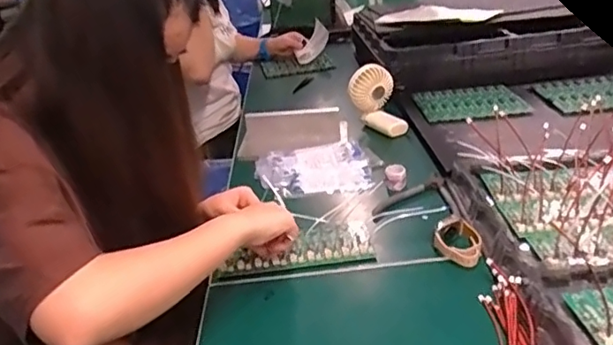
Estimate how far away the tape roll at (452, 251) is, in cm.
66.2
